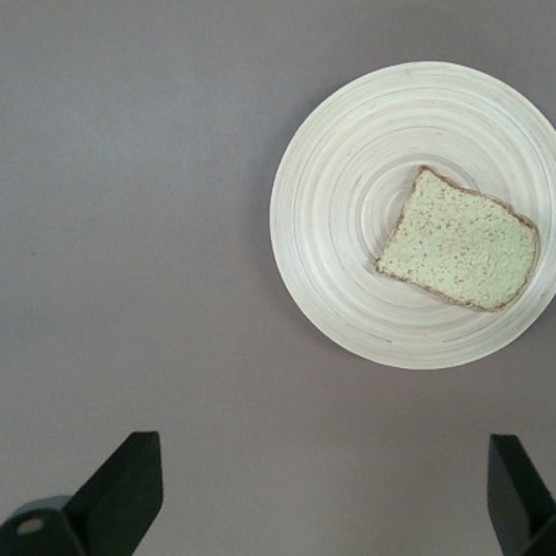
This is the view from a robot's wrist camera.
Prompt: Which one, up or down in the camera frame, makes the tool point straight at the bread located at (459, 244)?
Response: Up.

Prompt: How much do I need to move up or down, in my own frame, to center the gripper on the plate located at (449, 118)?
Response: 164 millimeters up.

